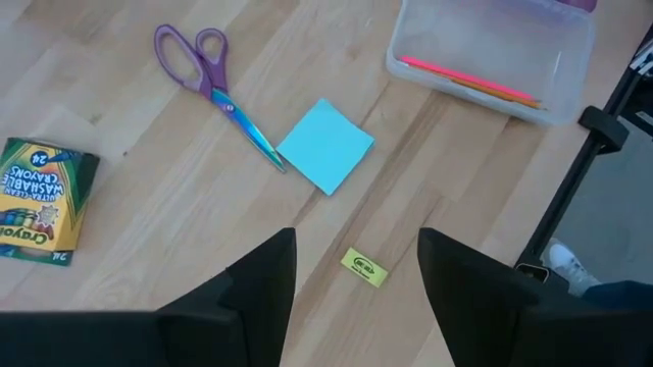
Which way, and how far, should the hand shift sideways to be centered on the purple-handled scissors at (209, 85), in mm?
140 left
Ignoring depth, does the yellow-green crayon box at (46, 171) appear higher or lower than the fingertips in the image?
higher
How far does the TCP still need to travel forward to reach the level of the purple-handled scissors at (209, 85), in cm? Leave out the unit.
27.5
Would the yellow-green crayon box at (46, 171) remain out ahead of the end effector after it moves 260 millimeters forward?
no
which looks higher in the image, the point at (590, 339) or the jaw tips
the jaw tips
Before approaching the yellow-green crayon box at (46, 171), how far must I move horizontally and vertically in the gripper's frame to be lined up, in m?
0.281 left; 0.038 down
